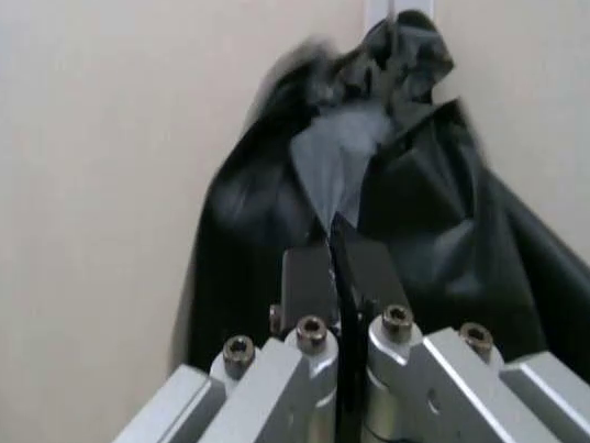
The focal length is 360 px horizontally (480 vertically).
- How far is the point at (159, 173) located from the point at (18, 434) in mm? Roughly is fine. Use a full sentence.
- The 3D distance between the point at (159, 173) and the point at (18, 434) comes to 318 millimeters.
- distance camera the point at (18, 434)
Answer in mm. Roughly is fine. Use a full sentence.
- The point at (18, 434) appears at a camera distance of 429 millimeters.
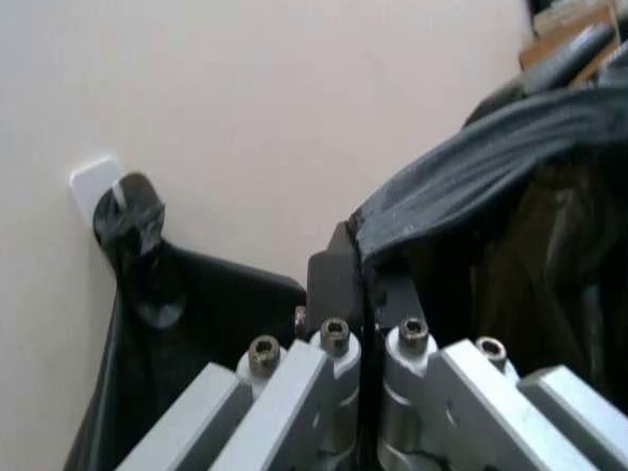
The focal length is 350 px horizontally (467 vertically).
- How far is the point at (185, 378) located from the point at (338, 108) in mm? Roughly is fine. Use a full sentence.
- The 3D distance between the point at (185, 378) and the point at (338, 108) comes to 442 millimeters.
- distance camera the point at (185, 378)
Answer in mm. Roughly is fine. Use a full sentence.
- The point at (185, 378) appears at a camera distance of 360 millimeters.
